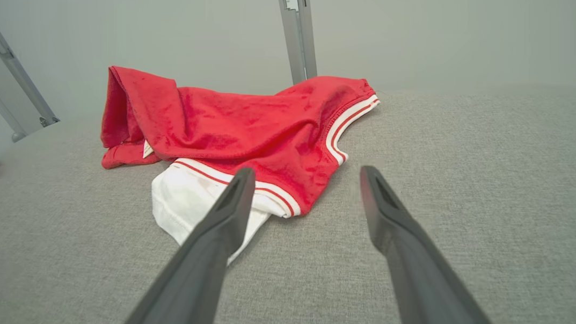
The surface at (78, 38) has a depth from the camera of 807 mm.
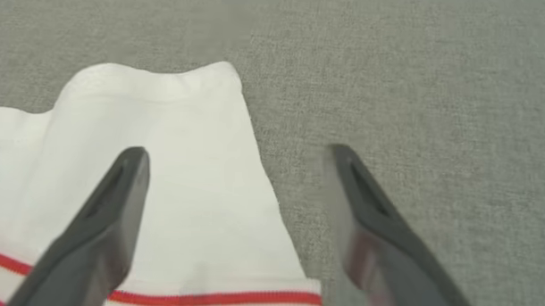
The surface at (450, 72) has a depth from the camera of 220 mm.
